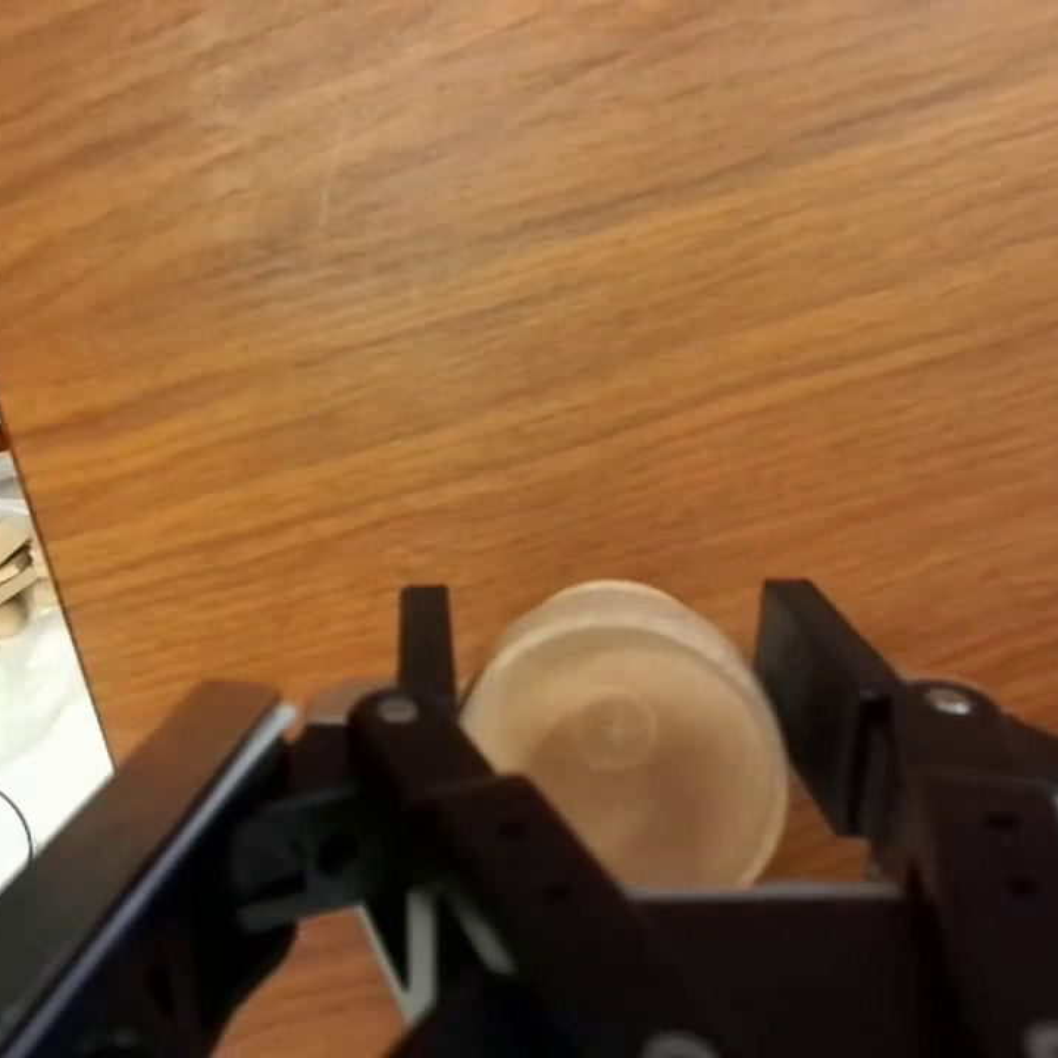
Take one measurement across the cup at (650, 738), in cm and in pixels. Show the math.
Actual span ≈ 4.8 cm
Endpoints: (521, 619), (772, 851)
Span in the image = √((772 - 521)² + (851 - 619)²) = 342 px
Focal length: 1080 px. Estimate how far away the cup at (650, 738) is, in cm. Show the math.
Depth = focal length · actual span / span in the image = 1080 · 4.8 / 342 = 15.2 cm
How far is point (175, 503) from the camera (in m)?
0.246
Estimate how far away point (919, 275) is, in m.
0.212
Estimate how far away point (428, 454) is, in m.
0.234
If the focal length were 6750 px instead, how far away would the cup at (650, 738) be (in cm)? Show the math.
Depth = focal length · actual span / span in the image = 6750 · 4.8 / 342 = 94.7 cm
